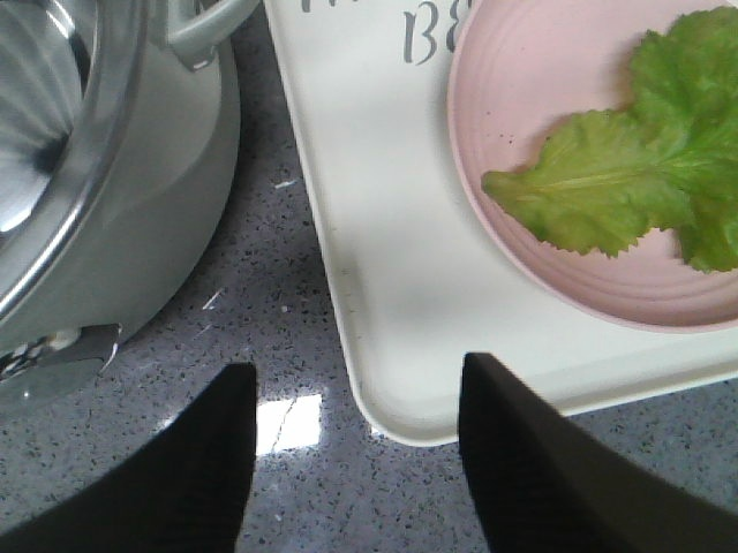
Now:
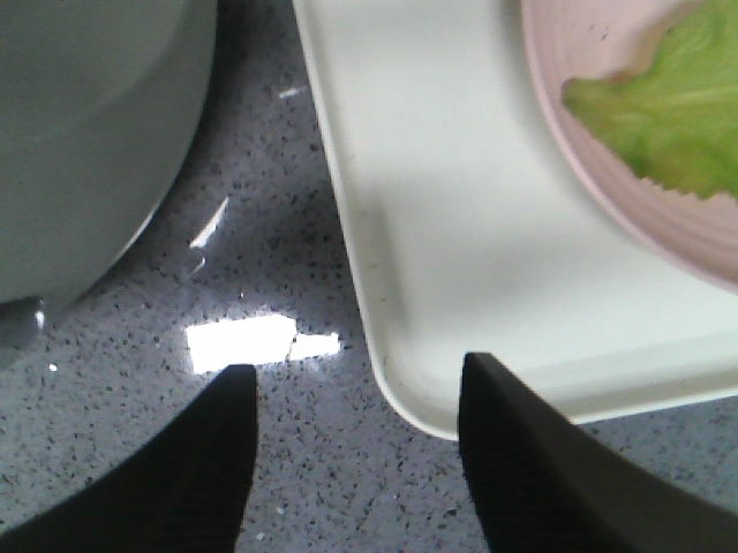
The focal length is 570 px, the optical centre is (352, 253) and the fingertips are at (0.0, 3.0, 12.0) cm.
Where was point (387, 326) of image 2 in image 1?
[362, 358]
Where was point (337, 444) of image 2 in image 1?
[324, 458]
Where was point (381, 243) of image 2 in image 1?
[357, 294]
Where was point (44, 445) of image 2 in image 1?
[88, 466]
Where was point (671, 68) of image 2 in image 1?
[552, 163]
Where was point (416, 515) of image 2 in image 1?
[388, 517]
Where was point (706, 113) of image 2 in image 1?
[583, 194]
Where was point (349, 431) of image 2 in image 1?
[334, 447]
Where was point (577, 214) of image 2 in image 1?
[495, 269]
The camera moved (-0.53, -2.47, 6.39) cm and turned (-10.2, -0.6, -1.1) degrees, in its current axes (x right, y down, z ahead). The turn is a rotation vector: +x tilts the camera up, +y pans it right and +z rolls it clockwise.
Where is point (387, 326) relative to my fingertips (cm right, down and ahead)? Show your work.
Match in image 1: (362, 358)
Lens distortion: small
Corrected for the turn = (362, 358) rotated by (10.2, 0.6, 1.1) degrees = (367, 256)
Disparity in y = 256 − 326 = -70 px
Pixels from centre = 256 − 253 = 3 px
Depth = (focal length × move down − pixels from centre × move ahead) ÷ disparity = (570 × (-2.47) − 3 × 6.39) ÷ (-70) = (-1407.9 − 19.17) ÷ (-70) = -1427.07 ÷ (-70) = 20.4 cm
Right of the camera = (x − centre x) × depth ÷ focal length = (387 − 352) × 20.4 ÷ 570 = 1.3 cm
Down from the camera = (y − centre y) × depth ÷ focal length = (326 − 253) × 20.4 ÷ 570 = 2.6 cm
Offset = (right, down, depth) − fingertips = (1.3, 2.6, 20.4) − (0.0, 3.0, 12.0) = (1.3, -0.4, 8.4) cm
Would closing now pinch that exact spot? no
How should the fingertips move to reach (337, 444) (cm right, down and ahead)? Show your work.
Match in image 1: (324, 458)
Lens distortion: small
Corrected for the turn = (324, 458) rotated by (10.2, 0.6, 1.1) degrees = (328, 349)
Disparity in y = 349 − 444 = -95 px
Pixels from centre = 349 − 253 = 96 px
Depth = (focal length × move down − pixels from centre × move ahead) ÷ disparity = (570 × (-2.47) − 96 × 6.39) ÷ (-95) = (-1407.9 − 613.44) ÷ (-95) = -2021.34 ÷ (-95) = 21.3 cm
Right of the camera = (x − centre x) × depth ÷ focal length = (337 − 352) × 21.3 ÷ 570 = -0.6 cm
Down from the camera = (y − centre y) × depth ÷ focal length = (444 − 253) × 21.3 ÷ 570 = 7.1 cm
Offset = (right, down, depth) − fingertips = (-0.6, 7.1, 21.3) − (0.0, 3.0, 12.0) = (-0.6, 4.1, 9.3) cm
Would closing now pinch that exact spot? no
